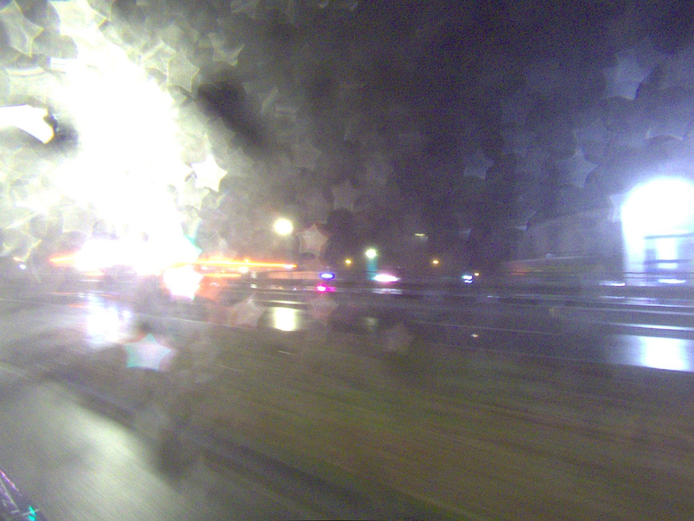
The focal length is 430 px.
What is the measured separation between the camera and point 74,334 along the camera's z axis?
1001 cm

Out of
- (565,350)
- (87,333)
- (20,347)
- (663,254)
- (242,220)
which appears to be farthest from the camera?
(663,254)

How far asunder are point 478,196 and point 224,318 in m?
9.33

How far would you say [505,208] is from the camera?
15.9 metres

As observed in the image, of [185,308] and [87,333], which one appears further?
[185,308]

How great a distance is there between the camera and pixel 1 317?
1363 centimetres

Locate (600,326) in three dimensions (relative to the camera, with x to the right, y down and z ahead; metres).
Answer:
(6.74, 1.71, 11.63)

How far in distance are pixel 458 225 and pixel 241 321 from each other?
939 cm

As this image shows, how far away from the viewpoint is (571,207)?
84.5 ft

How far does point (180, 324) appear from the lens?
1210 cm

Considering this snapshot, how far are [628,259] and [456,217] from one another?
12014 mm

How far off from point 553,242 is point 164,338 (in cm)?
2423

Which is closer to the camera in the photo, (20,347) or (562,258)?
(20,347)

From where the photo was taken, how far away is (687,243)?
21885 millimetres

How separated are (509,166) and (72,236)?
36.5 m

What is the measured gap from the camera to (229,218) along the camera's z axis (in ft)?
71.5

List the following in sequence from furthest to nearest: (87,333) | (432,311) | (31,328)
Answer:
(432,311) → (31,328) → (87,333)

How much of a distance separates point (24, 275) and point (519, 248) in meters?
42.0

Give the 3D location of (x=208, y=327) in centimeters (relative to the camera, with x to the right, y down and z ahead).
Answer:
(-363, 172, 1134)

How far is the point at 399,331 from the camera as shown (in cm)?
1033

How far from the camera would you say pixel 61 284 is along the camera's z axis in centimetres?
2939

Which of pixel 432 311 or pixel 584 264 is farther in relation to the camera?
pixel 584 264

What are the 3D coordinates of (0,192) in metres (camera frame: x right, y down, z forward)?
(-27.29, -5.18, 33.58)
